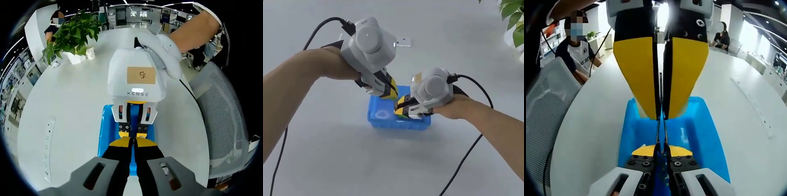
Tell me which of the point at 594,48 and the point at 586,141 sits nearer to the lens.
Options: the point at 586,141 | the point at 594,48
the point at 586,141
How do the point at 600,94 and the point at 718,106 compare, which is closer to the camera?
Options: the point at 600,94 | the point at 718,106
the point at 718,106
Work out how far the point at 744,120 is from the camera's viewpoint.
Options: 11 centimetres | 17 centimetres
17 centimetres
